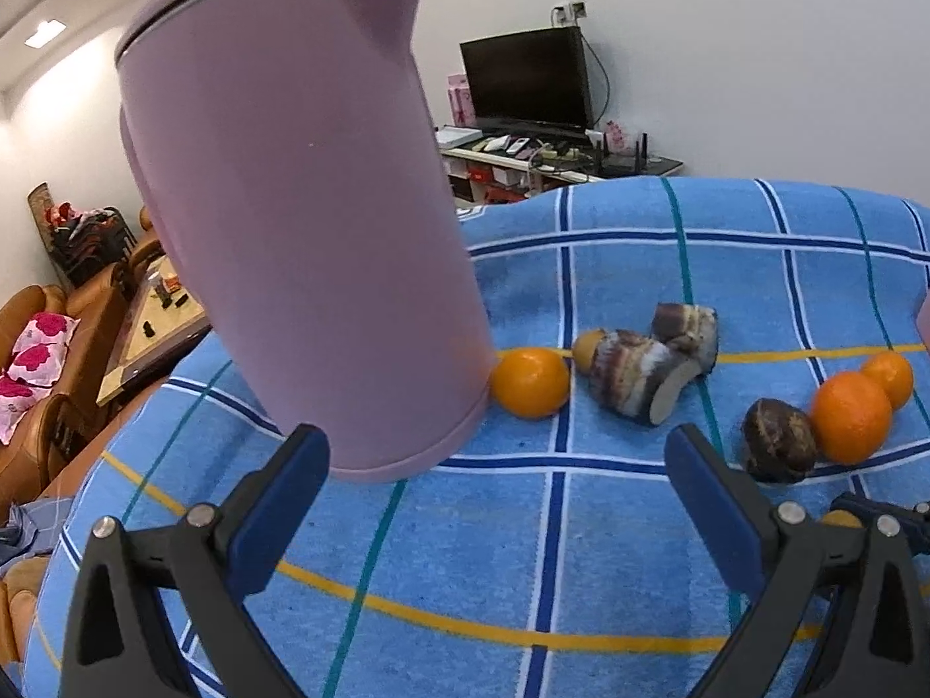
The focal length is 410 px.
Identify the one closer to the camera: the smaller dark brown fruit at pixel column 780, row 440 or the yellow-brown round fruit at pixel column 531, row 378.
The smaller dark brown fruit is closer.
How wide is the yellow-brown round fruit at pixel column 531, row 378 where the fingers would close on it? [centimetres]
Just about 3.8cm.
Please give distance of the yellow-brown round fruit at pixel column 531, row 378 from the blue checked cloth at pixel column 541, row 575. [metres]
My estimate is 0.089m.
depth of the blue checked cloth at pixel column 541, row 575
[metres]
Approximately 0.131m.
